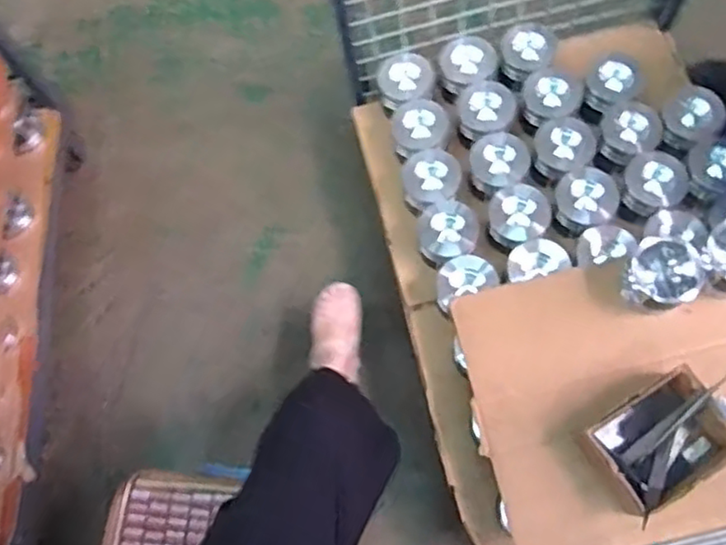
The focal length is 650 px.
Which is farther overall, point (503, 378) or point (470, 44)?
point (470, 44)

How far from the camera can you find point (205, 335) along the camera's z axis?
1.541 m

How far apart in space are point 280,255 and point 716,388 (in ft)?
3.164

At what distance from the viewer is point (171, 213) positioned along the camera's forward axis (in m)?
1.640

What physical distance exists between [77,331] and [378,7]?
39.76 inches

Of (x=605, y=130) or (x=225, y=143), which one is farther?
(x=225, y=143)

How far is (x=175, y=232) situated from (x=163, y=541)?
869mm

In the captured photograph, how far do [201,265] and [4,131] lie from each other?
498 mm

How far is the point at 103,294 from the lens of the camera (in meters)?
1.585

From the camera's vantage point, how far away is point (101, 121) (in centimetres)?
173.8

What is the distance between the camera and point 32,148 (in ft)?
4.767

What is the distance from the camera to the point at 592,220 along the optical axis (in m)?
1.230

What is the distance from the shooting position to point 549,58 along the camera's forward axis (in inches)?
50.69

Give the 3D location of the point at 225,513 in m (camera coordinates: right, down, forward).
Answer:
(-0.148, 0.260, 0.700)

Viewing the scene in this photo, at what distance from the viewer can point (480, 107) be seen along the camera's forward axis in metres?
1.299

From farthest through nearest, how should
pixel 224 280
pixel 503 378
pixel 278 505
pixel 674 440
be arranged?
pixel 224 280 > pixel 503 378 > pixel 674 440 > pixel 278 505

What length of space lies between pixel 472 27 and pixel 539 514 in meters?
0.931

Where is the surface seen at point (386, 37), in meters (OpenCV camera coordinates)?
(0.046, -0.460, 1.285)

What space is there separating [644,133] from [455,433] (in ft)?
2.207

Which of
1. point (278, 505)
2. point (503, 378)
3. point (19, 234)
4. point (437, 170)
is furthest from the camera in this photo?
point (19, 234)

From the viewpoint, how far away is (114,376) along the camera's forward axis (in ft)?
5.025

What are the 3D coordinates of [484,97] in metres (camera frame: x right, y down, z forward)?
(0.241, -0.347, 1.299)

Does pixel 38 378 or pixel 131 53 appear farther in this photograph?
pixel 131 53
